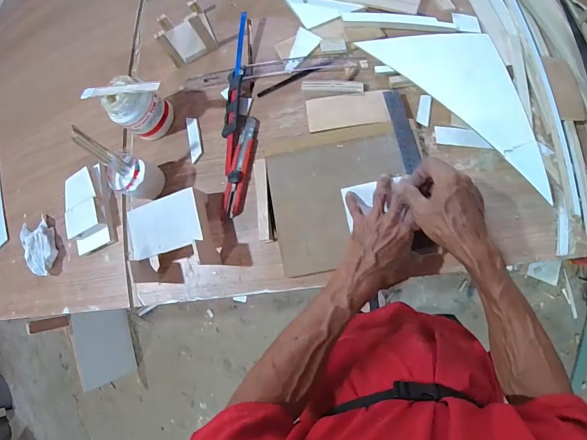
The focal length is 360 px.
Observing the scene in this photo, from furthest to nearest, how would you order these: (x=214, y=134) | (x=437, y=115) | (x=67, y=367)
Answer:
(x=67, y=367)
(x=214, y=134)
(x=437, y=115)

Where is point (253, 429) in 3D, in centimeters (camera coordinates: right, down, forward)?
(-4.1, 19.0, 29.0)

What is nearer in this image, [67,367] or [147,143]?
[147,143]

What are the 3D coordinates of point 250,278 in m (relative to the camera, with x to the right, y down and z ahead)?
(-0.067, 0.090, 0.556)

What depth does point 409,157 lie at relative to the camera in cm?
51.5

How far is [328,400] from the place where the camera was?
37.3cm

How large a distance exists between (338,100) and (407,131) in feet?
0.391

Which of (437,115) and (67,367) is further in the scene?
(67,367)

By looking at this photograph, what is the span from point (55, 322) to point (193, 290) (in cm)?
68.7

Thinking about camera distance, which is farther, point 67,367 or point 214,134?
point 67,367

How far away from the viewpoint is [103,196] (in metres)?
0.623

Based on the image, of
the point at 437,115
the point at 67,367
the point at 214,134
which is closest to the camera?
the point at 437,115

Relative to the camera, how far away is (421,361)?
38.1 cm

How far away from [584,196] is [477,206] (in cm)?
29.2

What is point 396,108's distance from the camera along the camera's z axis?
52.9 cm

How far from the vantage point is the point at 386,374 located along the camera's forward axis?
0.375 m

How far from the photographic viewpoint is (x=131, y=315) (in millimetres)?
1396

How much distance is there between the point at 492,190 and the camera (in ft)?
1.685

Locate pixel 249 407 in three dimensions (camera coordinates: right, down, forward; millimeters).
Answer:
(-47, 182, 320)

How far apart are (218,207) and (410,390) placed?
39.7 cm

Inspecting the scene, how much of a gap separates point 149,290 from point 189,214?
169 mm

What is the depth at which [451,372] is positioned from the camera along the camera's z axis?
0.373 metres

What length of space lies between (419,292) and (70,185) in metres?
1.143
